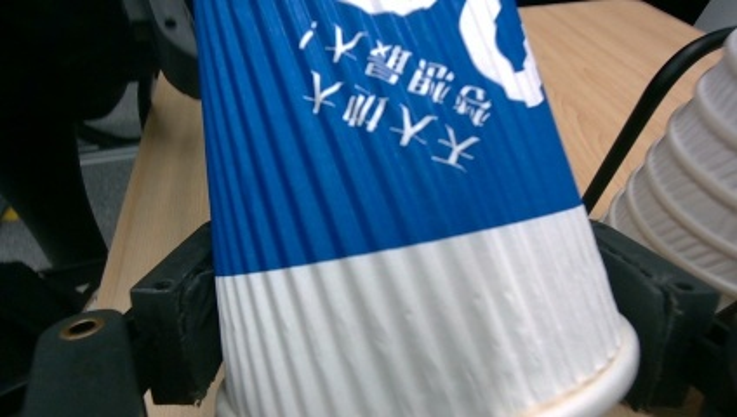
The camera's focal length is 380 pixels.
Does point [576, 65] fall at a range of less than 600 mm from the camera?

Yes

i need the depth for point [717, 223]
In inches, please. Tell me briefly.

Relative to the camera, point [717, 223] sits at a depth of 4.6 in.

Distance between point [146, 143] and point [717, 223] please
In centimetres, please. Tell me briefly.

The distance separating point [146, 143] and point [717, 223] is roughly 34.0 cm.

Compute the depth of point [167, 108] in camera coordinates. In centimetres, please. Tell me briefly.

Point [167, 108] appears at a camera distance of 32.9 cm.

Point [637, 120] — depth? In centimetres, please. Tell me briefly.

From the lens, point [637, 120] is about 13.9 cm away.

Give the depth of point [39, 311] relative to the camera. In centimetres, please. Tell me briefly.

The distance from the camera to point [39, 311] is 24.8 cm.

